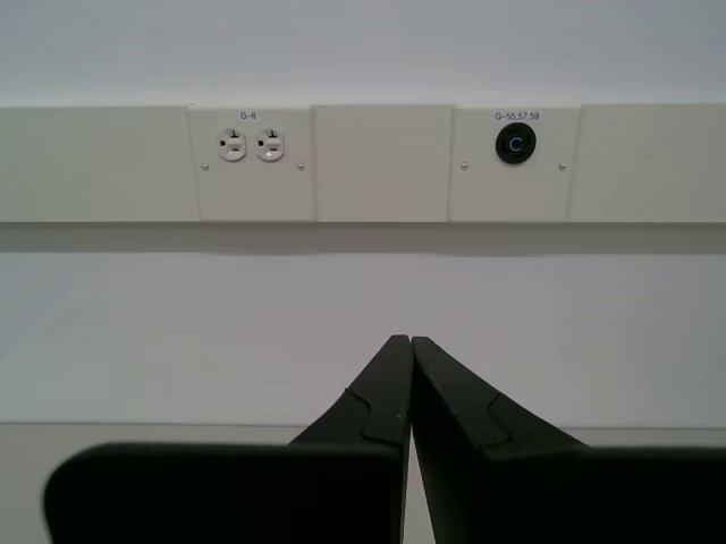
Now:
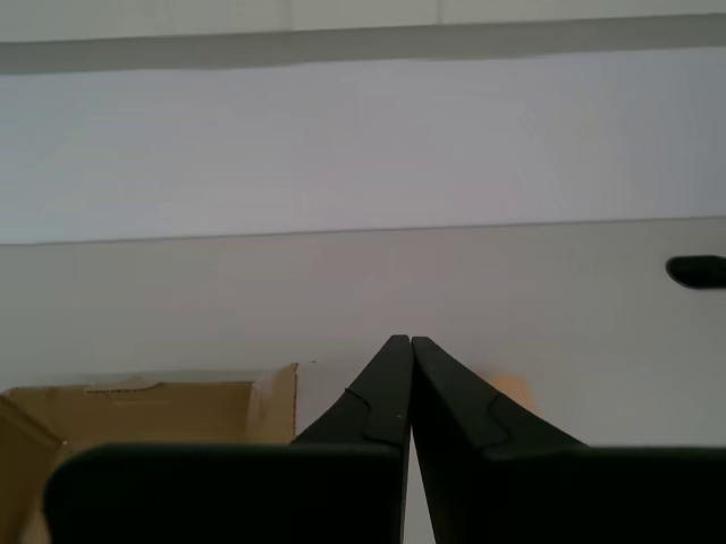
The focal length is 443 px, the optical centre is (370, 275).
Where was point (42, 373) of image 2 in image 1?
out of view
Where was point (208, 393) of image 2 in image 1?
out of view
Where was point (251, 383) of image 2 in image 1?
out of view
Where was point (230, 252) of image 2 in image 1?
[229, 433]
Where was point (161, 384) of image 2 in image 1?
out of view
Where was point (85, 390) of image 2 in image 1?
out of view
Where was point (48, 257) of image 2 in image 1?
[32, 427]
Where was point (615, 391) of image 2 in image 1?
out of view
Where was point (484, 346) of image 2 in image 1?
out of view
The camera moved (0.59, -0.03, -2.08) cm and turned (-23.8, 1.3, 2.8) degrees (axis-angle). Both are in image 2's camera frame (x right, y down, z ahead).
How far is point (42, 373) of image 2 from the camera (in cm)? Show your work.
In image 1: out of view, so can't triangulate
Depth ≈ 50.5 cm
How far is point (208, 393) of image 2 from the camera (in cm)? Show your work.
In image 1: out of view, so can't triangulate
Depth ≈ 38.8 cm
